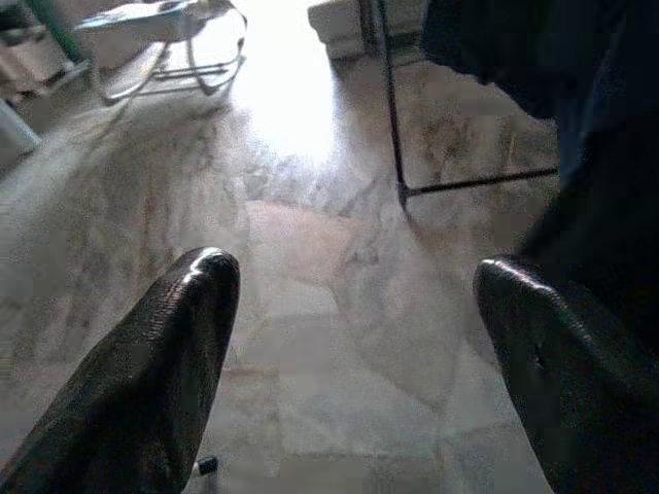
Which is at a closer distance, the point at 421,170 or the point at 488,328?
the point at 488,328

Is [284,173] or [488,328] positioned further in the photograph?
[284,173]

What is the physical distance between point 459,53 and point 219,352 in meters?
0.406

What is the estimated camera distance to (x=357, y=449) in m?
0.718

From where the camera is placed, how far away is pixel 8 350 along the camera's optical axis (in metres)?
0.978

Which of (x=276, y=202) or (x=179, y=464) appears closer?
(x=179, y=464)

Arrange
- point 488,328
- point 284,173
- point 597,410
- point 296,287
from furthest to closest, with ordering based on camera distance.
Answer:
point 284,173 > point 296,287 > point 488,328 > point 597,410

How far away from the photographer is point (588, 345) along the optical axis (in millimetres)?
62

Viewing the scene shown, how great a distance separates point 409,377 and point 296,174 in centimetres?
66.2

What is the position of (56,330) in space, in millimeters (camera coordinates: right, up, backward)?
(-662, -202, -987)

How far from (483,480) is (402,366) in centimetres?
22.4

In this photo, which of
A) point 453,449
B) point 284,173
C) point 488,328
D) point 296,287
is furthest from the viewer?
point 284,173

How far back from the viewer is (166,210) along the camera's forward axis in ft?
3.939

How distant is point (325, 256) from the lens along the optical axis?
0.983m

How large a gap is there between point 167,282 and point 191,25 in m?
1.648

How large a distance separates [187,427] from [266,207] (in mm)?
1081

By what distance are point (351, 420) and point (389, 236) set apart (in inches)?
16.75

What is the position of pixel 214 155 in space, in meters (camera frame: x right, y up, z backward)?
(-0.380, 0.287, -1.328)

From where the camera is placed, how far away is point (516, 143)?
110.9cm

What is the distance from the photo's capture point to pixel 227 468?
28.91 inches

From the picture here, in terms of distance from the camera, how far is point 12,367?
3.090 ft

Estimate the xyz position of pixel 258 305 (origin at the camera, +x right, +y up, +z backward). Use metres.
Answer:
(-0.167, -0.132, -0.933)

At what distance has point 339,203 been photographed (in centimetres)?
108.7
